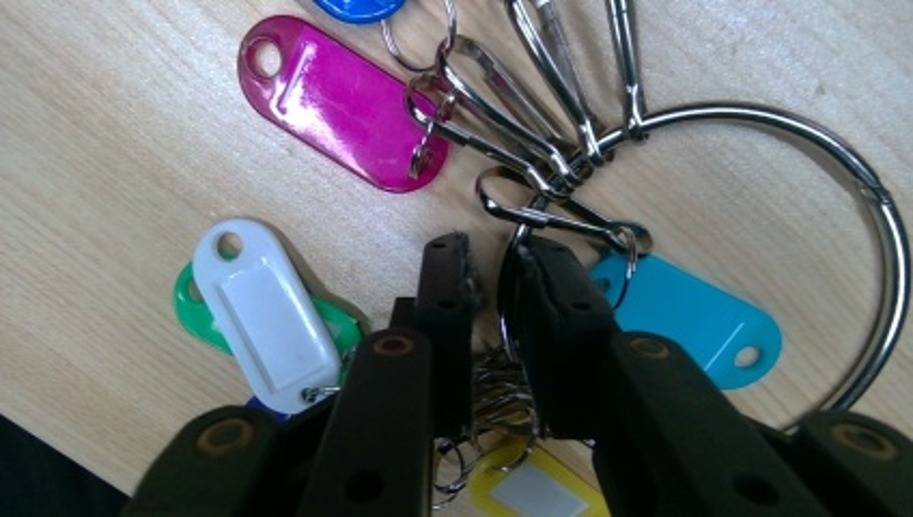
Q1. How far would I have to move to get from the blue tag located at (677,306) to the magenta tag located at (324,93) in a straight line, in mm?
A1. 89 millimetres.

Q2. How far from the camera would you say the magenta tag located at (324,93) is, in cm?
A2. 9.8 centimetres.

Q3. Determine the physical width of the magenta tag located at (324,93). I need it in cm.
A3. 2.2 centimetres.

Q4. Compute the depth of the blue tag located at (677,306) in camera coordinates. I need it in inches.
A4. 4.1 inches.

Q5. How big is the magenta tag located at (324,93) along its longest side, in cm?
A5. 4.9 centimetres.

